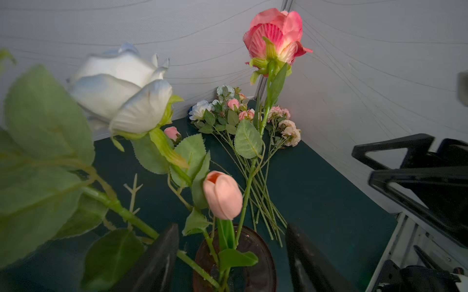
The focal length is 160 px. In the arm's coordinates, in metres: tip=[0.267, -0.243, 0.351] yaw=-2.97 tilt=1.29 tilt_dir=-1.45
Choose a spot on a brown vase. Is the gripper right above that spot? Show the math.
Brown vase: pixel (256, 278)
Going straight down, the gripper lands at: (208, 281)
Gap right in the picture ≈ 0.061 m
Gap up in the picture ≈ 0.006 m
Picture right, in the arm's axes = (cos(yaw), sin(yaw)) = (cos(-2.97), sin(-2.97)) = (-0.985, -0.171)
Picture up, in the arm's axes = (-sin(yaw), cos(yaw)) = (0.171, -0.985)
Move = gap right × picture right + gap up × picture up = 0.061 × (-0.985, -0.171) + 0.006 × (0.171, -0.985) = (-0.059, -0.016) m
Target = tip + move = (0.267, -0.243) + (-0.059, -0.016) = (0.208, -0.259) m
Distance to move = √((-0.059)² + (-0.016)²) = 0.061 m
Lined up (within 0.02 m)? 0.061 ≥ 0.02, so no
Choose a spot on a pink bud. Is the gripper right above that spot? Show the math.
Pink bud: pixel (223, 194)
Going straight down, the gripper lands at: (208, 281)
Gap right in the picture ≈ 0.000 m
Gap up in the picture ≈ 0.042 m
Picture right, in the arm's axes = (cos(yaw), sin(yaw)) = (cos(-2.97), sin(-2.97)) = (-0.985, -0.171)
Picture up, in the arm's axes = (-sin(yaw), cos(yaw)) = (0.171, -0.985)
Move = gap right × picture right + gap up × picture up = 0.000 × (-0.985, -0.171) + 0.042 × (0.171, -0.985) = (0.007, -0.041) m
Target = tip + move = (0.267, -0.243) + (0.007, -0.041) = (0.274, -0.284) m
Distance to move = √(0.007² + (-0.041)²) = 0.042 m
Lined up (within 0.02 m)? 0.042 ≥ 0.02, so no
